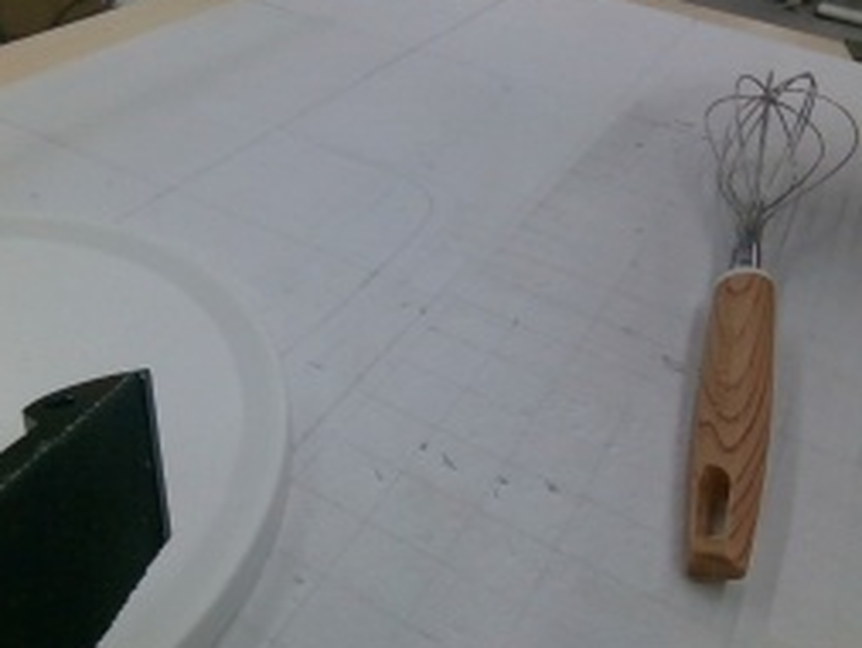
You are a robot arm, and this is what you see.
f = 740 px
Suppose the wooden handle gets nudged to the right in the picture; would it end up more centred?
no
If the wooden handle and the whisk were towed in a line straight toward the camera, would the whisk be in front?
no
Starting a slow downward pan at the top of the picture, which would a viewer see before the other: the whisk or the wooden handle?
the whisk
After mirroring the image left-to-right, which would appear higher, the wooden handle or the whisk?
the whisk
